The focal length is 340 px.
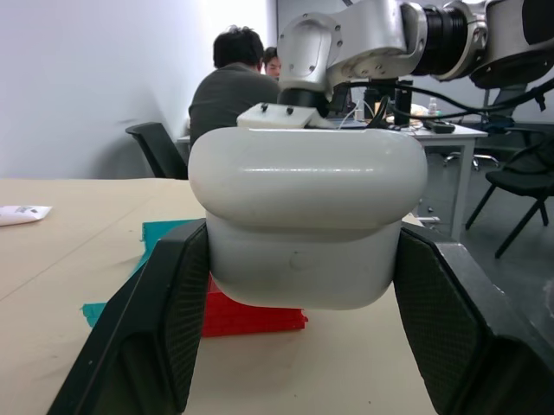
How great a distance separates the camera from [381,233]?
0.271 feet

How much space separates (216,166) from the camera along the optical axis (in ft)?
0.256

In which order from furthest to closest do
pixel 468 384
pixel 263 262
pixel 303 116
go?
pixel 303 116, pixel 263 262, pixel 468 384

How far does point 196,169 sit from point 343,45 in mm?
276

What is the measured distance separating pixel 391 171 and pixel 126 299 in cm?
6.0

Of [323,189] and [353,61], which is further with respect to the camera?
[353,61]

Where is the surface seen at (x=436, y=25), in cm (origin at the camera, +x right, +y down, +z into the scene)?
(14.4, -16.6, 30.7)

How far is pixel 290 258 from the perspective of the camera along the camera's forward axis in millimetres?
85

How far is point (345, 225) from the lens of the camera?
78 mm

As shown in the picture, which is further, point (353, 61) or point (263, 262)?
point (353, 61)

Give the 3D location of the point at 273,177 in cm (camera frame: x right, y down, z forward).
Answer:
(-0.1, -0.7, 7.5)

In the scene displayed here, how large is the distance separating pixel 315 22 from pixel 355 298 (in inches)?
11.82

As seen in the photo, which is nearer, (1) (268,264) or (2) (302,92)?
(1) (268,264)

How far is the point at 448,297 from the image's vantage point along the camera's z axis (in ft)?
0.214

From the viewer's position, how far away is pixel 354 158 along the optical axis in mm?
75

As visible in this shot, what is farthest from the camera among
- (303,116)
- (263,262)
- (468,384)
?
(303,116)

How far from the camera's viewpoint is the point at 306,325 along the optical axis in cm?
32.2

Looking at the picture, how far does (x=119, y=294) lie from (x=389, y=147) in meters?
0.065

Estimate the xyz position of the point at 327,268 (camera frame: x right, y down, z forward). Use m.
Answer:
(0.012, 0.015, 0.085)

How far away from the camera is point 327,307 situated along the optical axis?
0.092m

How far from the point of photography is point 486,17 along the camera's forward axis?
1.025 ft

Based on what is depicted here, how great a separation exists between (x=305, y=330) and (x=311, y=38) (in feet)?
0.886

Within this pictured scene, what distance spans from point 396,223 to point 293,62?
272mm
